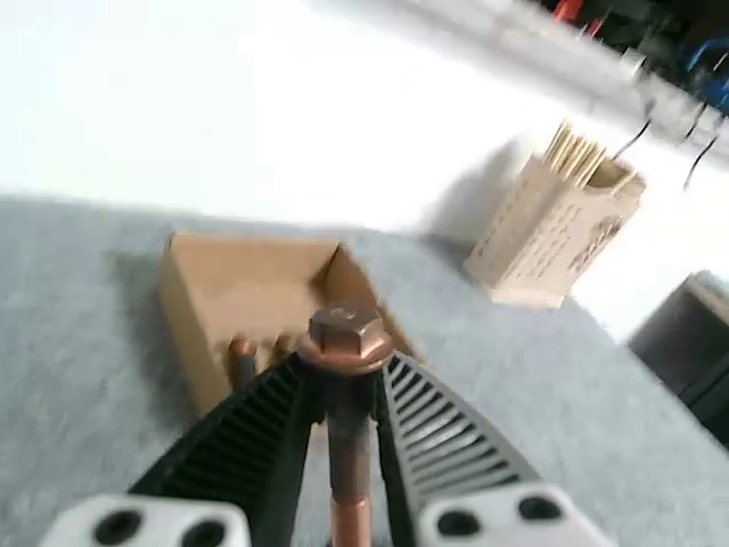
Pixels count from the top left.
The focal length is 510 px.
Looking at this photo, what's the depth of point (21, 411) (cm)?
~28.0cm.
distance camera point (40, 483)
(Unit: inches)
~10.1in.
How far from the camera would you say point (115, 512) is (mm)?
~73mm.
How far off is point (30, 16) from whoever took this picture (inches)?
~13.2in.
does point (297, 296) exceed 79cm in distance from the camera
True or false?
False.
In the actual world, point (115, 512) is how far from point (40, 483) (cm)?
~23.5cm.
